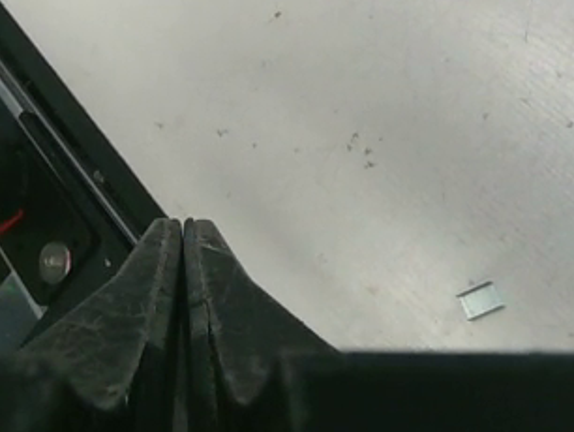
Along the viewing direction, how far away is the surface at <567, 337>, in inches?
14.1 inches.
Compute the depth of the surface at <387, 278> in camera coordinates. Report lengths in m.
0.400 meters.
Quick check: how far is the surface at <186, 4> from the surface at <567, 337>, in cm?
30.3 centimeters.
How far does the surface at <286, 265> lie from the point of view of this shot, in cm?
42.9 centimeters.
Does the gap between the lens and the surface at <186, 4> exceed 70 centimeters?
No.
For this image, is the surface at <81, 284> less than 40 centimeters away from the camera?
No.
